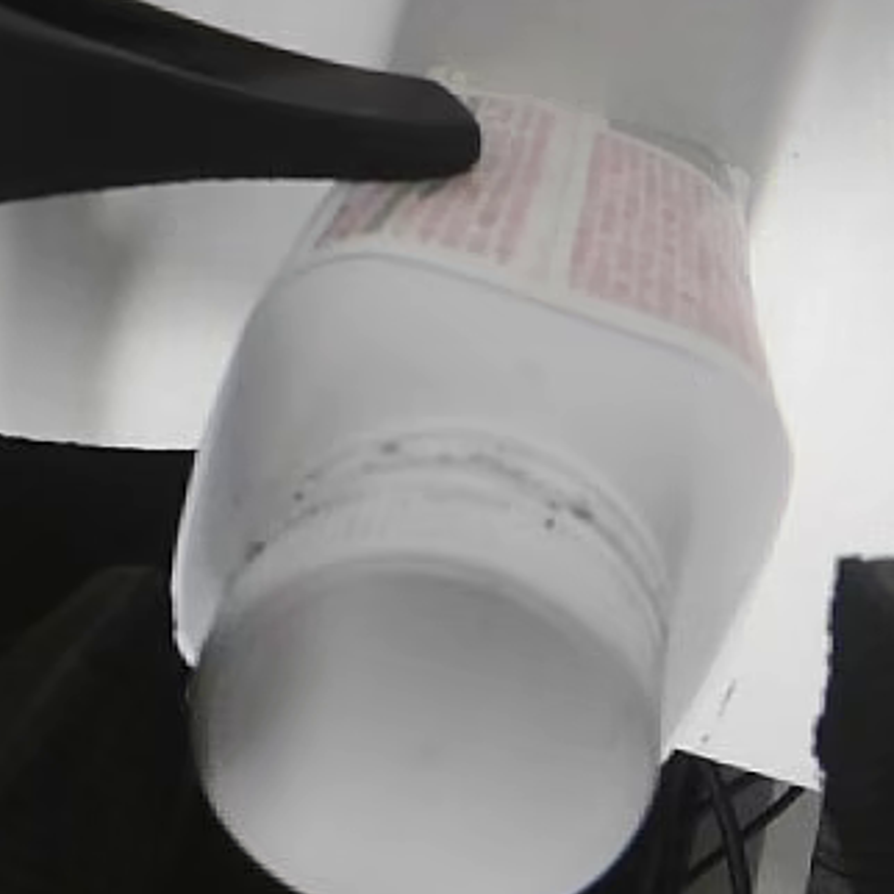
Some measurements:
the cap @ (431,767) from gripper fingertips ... 0.013 meters.
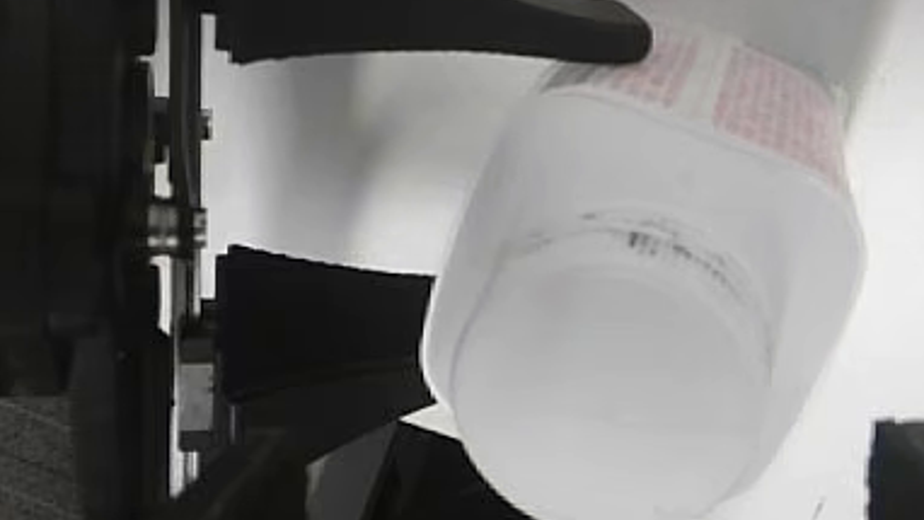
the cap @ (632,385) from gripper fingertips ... 0.023 meters.
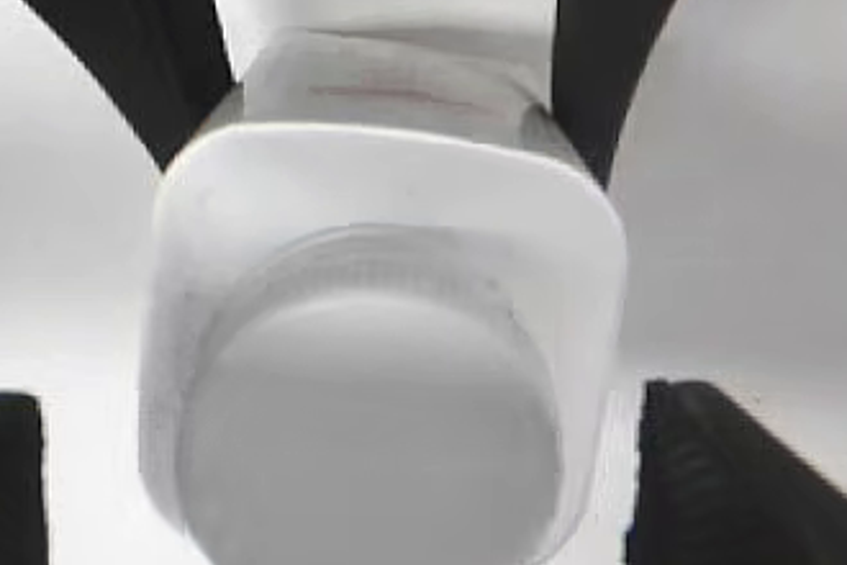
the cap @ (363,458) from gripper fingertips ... 0.003 meters.
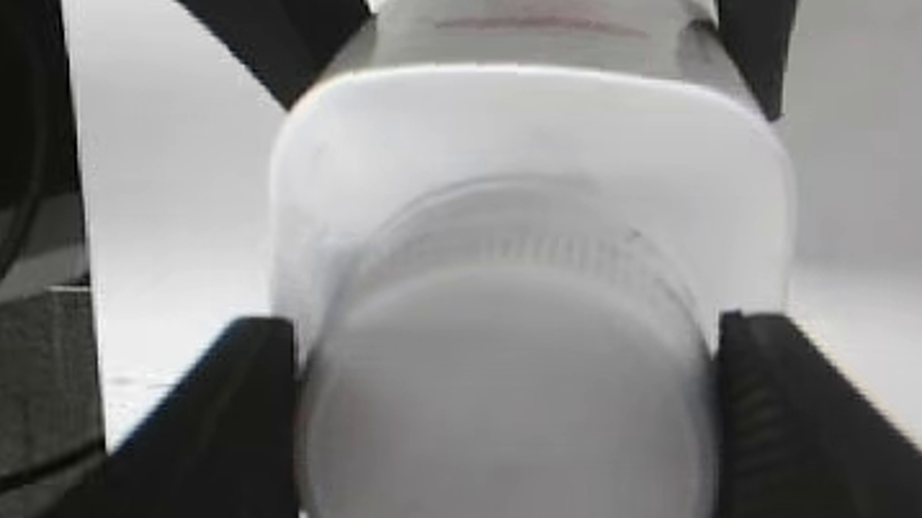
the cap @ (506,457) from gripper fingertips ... 0.011 meters.
